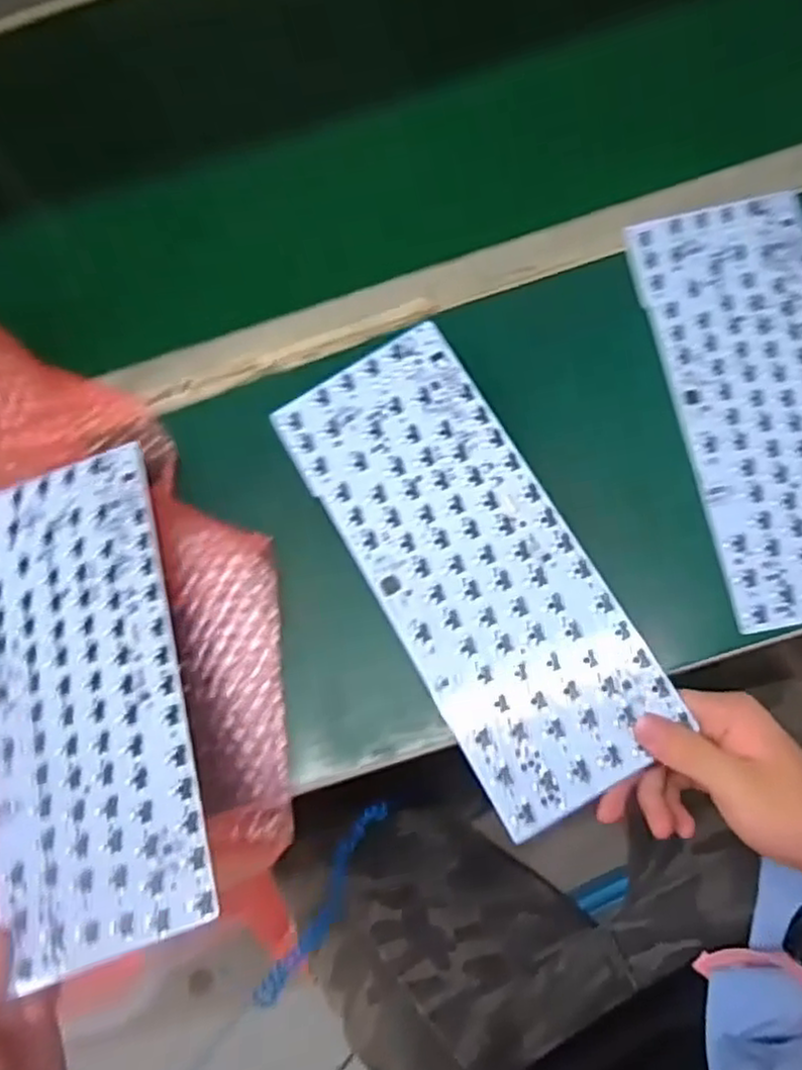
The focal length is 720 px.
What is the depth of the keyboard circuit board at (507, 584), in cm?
43.9
